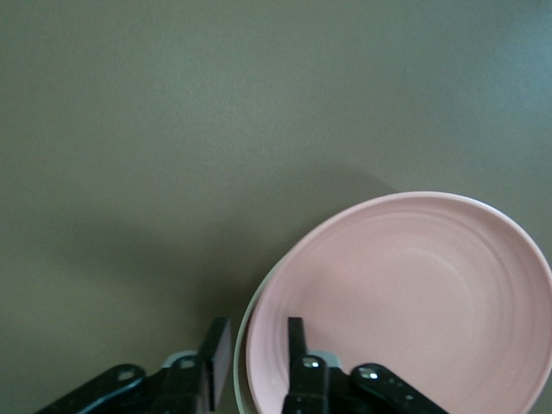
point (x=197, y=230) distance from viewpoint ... 217 millimeters.
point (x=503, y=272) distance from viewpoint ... 220 millimeters.
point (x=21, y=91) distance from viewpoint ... 196 millimeters.
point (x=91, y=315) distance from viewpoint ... 213 millimeters.
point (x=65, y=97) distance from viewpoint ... 199 millimeters.
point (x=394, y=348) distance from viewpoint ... 226 millimeters.
